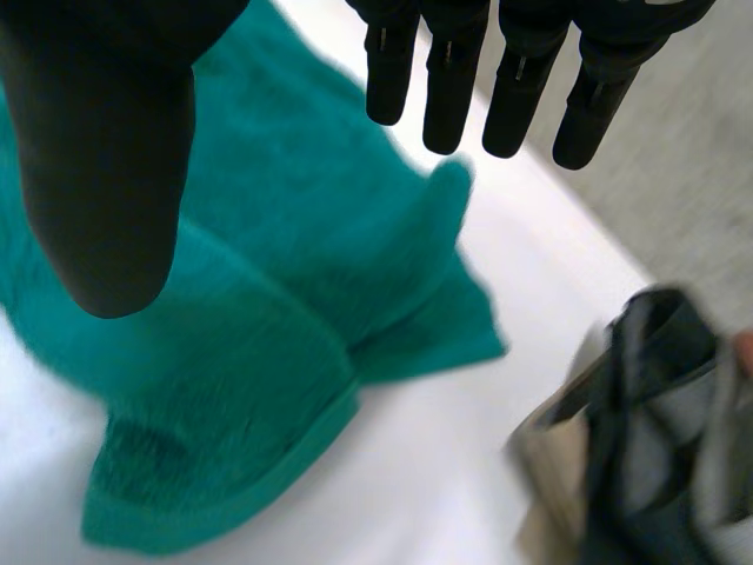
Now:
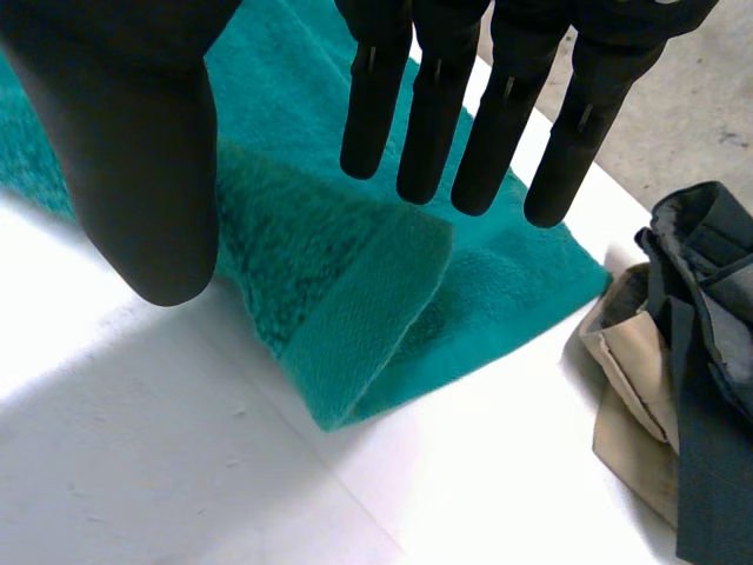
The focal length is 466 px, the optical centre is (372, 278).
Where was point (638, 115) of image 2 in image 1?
[649, 190]
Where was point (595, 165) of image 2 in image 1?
[603, 232]
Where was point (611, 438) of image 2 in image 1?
[534, 531]
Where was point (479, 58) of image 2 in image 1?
hidden
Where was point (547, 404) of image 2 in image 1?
[477, 491]
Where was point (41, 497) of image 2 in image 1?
out of view
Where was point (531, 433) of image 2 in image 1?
[452, 520]
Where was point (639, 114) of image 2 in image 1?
[650, 189]
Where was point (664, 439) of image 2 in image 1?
[580, 543]
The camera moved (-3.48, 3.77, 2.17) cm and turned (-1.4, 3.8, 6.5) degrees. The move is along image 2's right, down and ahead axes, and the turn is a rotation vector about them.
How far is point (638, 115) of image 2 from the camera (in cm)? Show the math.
In image 1: (649, 190)
Lens distortion: small
Corrected for the turn = (649, 190) rotated by (1.4, -3.8, -6.5) degrees = (598, 153)
Parallax in x = 598 - 638 = -40 px
Pixels from centre = 598 - 372 = 226 px
Depth = (focal length * move right - pixels from centre * move ahead) / parallax = (466 * (-3.48) - 226 * 2.17) / (-40) = (-1621.68 - 490.42) / (-40) = -2112.1 / (-40) = 52.8 cm
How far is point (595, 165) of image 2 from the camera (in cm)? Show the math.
In image 1: (603, 232)
Lens distortion: small
Corrected for the turn = (603, 232) rotated by (1.4, -3.8, -6.5) degrees = (559, 199)
Parallax in x = 559 - 595 = -36 px
Pixels from centre = 559 - 372 = 187 px
Depth = (focal length * move right - pixels from centre * move ahead) / parallax = (466 * (-3.48) - 187 * 2.17) / (-36) = (-1621.68 - 405.79) / (-36) = -2027.47 / (-36) = 56.3 cm
